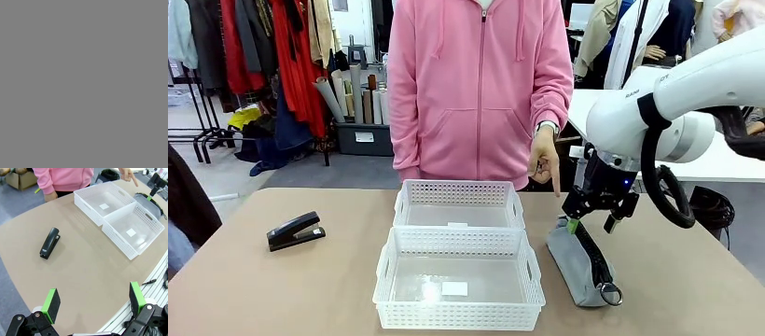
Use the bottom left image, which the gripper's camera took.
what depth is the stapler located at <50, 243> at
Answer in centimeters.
46.2 cm or so.
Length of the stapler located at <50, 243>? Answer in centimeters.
Roughly 12.1 cm at its longest.
